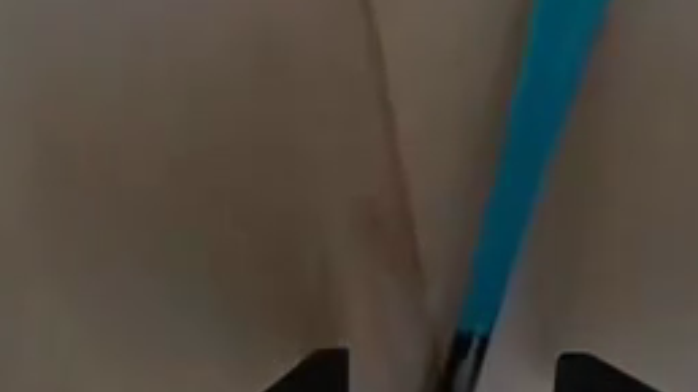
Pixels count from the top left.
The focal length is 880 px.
Input: Estimate depth: the surface at [114, 22].
Output: approx. 10.1 centimeters
Input: Tell me how far it is between the surface at [610, 201] and the surface at [114, 22].
Output: approx. 6.1 centimeters
Input: So how far is the surface at [196, 152] from the surface at [152, 144]?
Output: approx. 0.5 centimeters
Input: How far from the camera would you say the surface at [152, 144] is?
Output: approx. 10.5 centimeters
Input: Check: the surface at [520, 279] nearer than 5 centimeters to camera?
Output: no
Input: The surface at [244, 298] is less than 4.7 centimeters from camera, true?
Output: no
Input: Tell me how far into the scene the surface at [106, 355] sits, measured from the camera.
Output: approx. 11.4 centimeters
